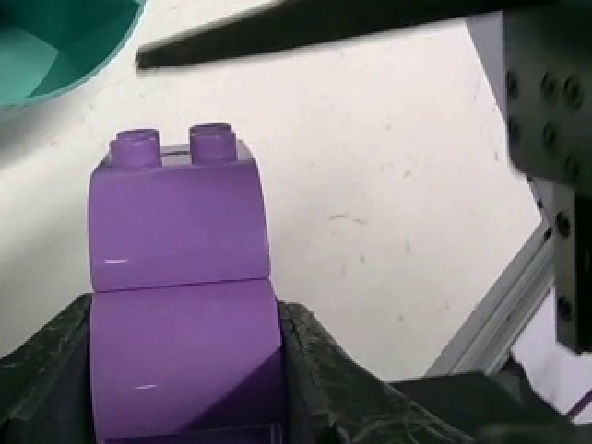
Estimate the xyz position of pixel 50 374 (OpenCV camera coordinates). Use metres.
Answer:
(-0.034, 0.021, 0.097)

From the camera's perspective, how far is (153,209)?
12.9 centimetres

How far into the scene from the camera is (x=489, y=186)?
0.626 metres

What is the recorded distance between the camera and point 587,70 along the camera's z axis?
0.449 feet

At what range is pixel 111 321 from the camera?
0.121 metres

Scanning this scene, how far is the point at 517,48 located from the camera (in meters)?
0.159

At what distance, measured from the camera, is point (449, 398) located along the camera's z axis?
16.5 cm

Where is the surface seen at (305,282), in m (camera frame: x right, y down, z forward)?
(0.005, 0.039, 0.463)

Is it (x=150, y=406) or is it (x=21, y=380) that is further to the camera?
(x=150, y=406)

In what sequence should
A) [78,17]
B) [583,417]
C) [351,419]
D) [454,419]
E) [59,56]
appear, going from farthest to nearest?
1. [583,417]
2. [59,56]
3. [78,17]
4. [454,419]
5. [351,419]

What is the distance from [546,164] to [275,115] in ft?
1.030

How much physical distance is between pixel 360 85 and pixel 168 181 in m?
0.404

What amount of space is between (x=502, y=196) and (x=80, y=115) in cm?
40.0

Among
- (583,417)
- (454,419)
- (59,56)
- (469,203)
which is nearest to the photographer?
(454,419)

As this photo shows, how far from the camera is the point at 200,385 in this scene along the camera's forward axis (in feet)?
0.392

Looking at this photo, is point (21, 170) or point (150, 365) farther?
point (21, 170)

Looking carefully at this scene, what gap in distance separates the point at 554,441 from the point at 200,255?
0.097 metres

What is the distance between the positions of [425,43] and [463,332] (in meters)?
0.228

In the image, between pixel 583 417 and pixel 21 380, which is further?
pixel 583 417

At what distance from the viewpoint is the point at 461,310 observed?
584mm

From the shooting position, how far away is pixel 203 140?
141 millimetres

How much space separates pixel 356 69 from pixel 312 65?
45 millimetres

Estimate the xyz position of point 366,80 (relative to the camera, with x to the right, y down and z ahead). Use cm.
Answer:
(4.9, -10.1, 52.4)
